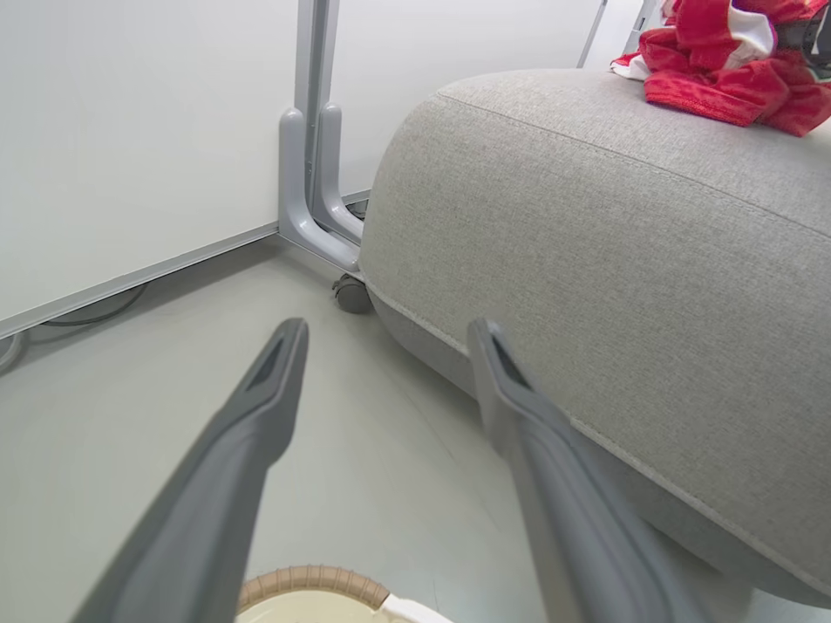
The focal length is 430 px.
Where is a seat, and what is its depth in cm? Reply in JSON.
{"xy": [673, 261], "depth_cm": 28.4}
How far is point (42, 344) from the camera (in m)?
0.494
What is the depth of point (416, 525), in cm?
40.2
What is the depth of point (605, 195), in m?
0.304
